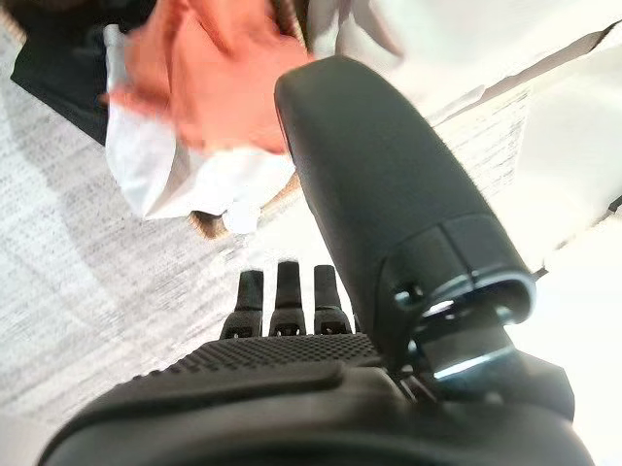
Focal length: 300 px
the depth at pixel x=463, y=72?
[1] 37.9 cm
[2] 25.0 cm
1
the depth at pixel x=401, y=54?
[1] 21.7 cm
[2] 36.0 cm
2
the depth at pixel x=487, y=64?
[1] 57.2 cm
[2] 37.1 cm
2
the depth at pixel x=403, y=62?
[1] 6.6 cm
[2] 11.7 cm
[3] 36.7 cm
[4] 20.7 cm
3
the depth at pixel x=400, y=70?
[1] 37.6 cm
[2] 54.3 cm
1
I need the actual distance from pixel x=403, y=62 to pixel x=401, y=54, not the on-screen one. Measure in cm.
1.0 cm
